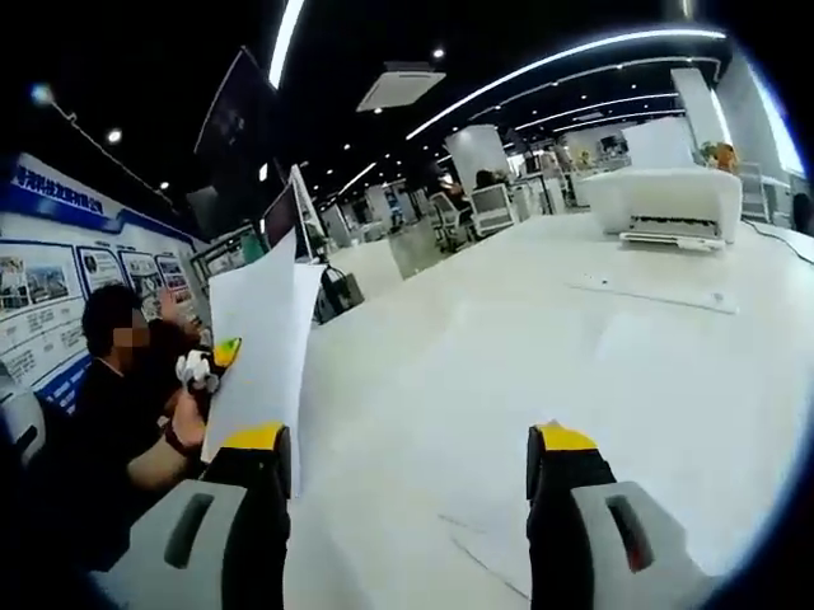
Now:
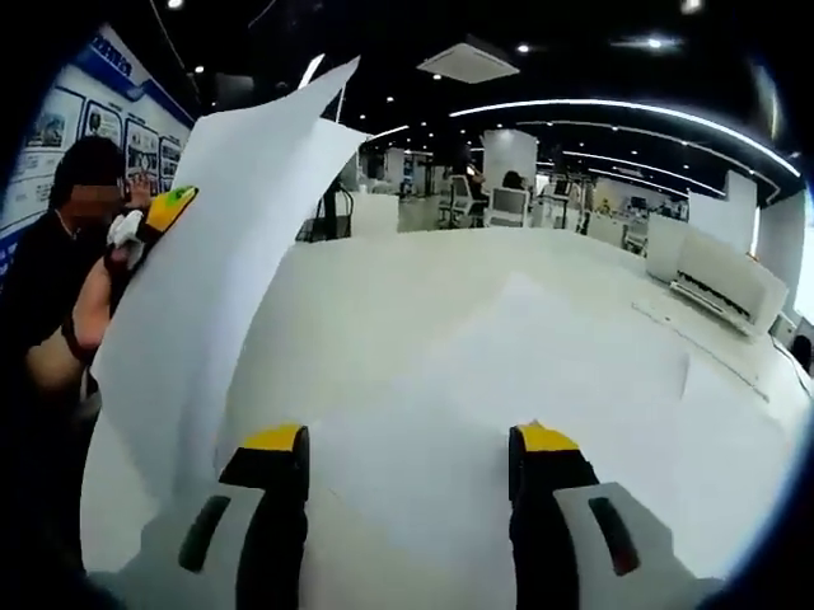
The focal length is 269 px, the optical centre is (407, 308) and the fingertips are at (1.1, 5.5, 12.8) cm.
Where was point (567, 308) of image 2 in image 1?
[502, 314]
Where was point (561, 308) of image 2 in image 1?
[496, 317]
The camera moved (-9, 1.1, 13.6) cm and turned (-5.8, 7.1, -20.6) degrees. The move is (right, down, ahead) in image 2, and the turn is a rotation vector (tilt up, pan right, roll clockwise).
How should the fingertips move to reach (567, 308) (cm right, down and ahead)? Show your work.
Same point in image 1: (502, 314)
Lens distortion: too large to triangulate
Estimated depth ≈ 25.8 cm
Right of the camera ≈ 17.7 cm
Down from the camera ≈ 0.0 cm
Offset = (right, down, depth) - fingertips = (17.7, 0.0, 25.8) - (1.1, 5.5, 12.8) = (16.6, -5.5, 13.0) cm
Between the fingers? no
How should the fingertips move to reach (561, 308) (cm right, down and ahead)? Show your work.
Same point in image 1: (496, 317)
Lens distortion: too large to triangulate
Estimated depth ≈ 25.7 cm
Right of the camera ≈ 16.7 cm
Down from the camera ≈ 0.0 cm
Offset = (right, down, depth) - fingertips = (16.7, 0.0, 25.7) - (1.1, 5.5, 12.8) = (15.6, -5.5, 12.9) cm
Between the fingers? no
